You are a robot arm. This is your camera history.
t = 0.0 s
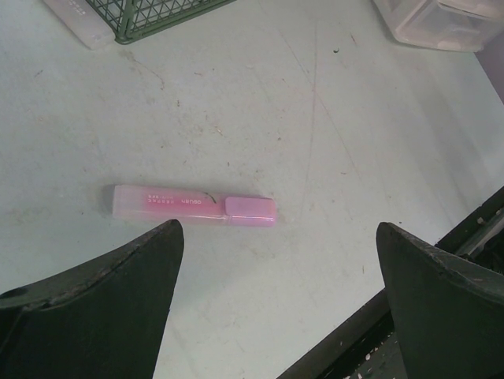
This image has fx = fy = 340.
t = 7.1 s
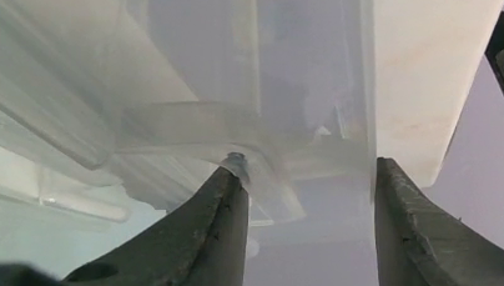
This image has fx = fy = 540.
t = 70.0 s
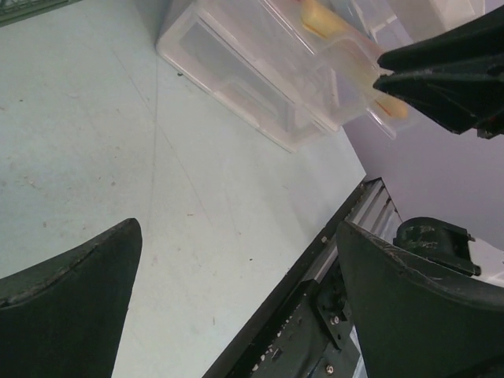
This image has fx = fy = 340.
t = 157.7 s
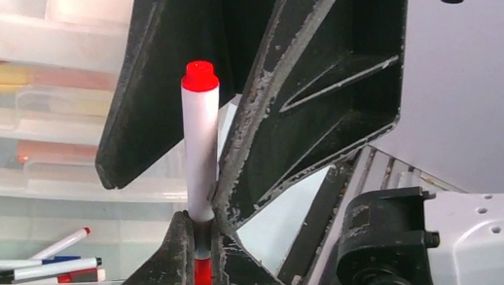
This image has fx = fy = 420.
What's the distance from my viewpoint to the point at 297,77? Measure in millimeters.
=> 122
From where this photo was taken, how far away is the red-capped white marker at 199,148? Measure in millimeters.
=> 113
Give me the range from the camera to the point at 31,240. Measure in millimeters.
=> 373
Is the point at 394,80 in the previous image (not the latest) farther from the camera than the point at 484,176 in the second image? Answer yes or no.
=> no
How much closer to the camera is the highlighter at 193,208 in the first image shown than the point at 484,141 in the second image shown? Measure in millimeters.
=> 299
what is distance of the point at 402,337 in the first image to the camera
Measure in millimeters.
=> 116
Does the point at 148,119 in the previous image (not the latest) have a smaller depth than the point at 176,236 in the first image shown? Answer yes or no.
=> no
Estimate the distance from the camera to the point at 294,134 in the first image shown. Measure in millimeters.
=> 322
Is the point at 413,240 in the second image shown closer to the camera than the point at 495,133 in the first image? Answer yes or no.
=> yes
